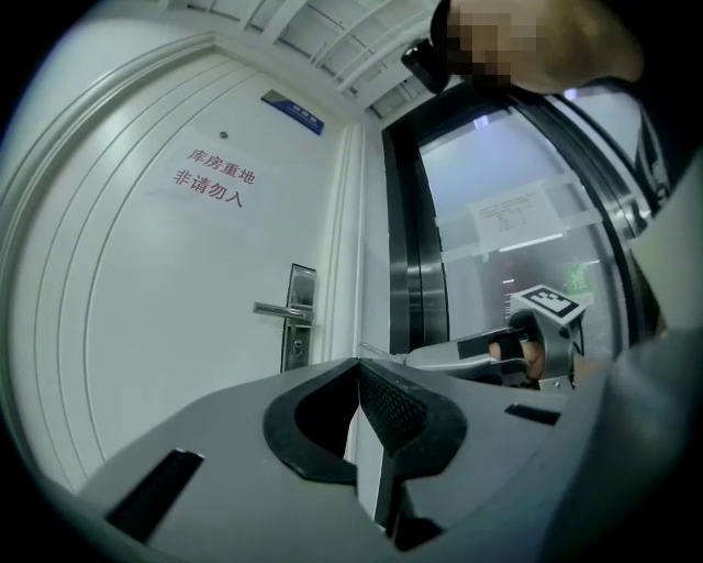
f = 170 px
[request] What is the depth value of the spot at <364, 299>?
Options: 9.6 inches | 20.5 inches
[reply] 20.5 inches
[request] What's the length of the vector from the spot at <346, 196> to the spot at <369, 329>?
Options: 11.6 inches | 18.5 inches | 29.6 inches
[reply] 18.5 inches
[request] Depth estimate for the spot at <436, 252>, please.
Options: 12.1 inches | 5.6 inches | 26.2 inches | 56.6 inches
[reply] 26.2 inches
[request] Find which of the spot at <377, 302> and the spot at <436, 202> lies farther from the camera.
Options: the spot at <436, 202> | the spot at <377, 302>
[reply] the spot at <436, 202>
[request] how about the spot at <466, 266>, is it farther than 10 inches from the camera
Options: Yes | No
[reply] Yes
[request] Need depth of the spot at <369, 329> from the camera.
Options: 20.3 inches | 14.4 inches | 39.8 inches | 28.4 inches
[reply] 20.3 inches
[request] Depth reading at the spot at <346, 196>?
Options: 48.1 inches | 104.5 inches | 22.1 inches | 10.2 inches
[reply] 22.1 inches
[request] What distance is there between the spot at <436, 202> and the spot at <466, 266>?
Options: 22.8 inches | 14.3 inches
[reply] 14.3 inches
